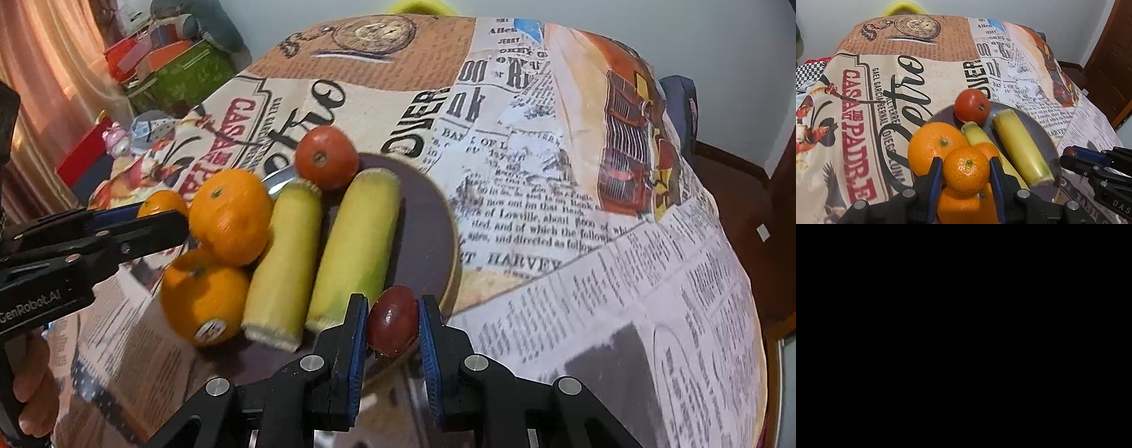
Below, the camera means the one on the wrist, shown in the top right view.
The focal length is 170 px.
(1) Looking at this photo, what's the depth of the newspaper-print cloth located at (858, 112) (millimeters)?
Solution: 228
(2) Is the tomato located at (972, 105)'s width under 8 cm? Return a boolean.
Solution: true
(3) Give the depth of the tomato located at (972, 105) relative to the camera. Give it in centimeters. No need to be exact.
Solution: 21
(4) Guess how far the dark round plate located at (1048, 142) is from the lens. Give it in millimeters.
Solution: 222
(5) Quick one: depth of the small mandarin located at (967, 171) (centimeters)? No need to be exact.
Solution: 10
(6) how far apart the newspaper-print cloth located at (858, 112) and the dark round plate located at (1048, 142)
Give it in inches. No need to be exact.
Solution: 12
